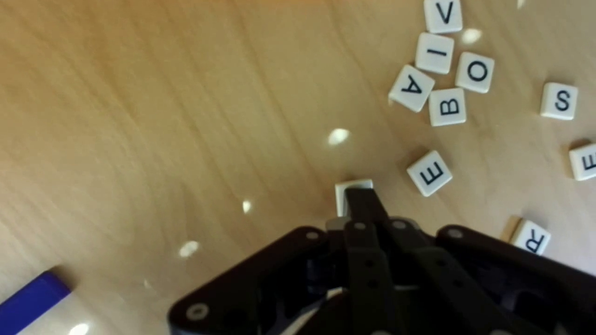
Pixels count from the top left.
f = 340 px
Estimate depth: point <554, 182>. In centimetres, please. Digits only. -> 19.7
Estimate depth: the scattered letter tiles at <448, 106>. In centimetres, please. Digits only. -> 18.1
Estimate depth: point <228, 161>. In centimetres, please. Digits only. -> 17.0
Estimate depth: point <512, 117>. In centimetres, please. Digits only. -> 19.1
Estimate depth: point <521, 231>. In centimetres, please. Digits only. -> 19.0
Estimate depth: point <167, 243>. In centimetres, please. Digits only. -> 16.7
